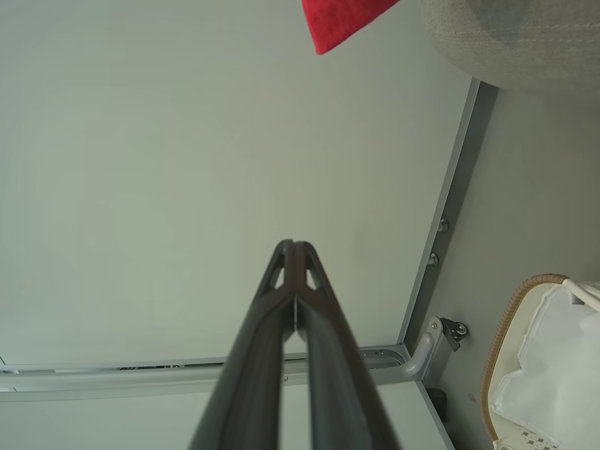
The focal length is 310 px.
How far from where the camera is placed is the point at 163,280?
72.7 cm

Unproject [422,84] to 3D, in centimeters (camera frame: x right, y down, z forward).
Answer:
(23.6, -27.2, 59.5)

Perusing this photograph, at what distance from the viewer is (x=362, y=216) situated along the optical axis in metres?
0.721

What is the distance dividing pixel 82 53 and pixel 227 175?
0.327 meters

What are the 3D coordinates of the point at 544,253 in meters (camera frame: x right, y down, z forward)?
(0.426, 0.050, 0.543)

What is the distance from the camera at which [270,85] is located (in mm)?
563

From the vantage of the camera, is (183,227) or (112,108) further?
(183,227)

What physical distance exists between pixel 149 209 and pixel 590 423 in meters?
0.809

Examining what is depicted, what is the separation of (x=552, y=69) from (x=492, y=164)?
52.3 centimetres

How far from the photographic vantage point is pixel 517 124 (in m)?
0.592

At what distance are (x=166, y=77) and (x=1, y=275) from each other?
0.609 m

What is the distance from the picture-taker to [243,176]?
0.637 m

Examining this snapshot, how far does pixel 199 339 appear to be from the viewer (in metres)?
0.835

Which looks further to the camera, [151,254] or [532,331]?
[151,254]

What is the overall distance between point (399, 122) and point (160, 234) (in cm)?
56.4

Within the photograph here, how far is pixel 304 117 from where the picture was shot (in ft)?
1.962

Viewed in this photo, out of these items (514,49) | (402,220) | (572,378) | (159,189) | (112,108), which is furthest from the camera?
(402,220)

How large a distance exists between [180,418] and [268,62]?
80.2 cm

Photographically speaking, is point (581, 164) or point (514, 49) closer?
point (514, 49)

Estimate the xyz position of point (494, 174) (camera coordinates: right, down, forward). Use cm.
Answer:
(40.9, -10.6, 65.5)

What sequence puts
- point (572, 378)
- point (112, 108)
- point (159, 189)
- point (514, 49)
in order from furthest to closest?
point (159, 189), point (112, 108), point (572, 378), point (514, 49)

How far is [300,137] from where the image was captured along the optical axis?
0.616 m

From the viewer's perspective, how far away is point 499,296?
0.647m
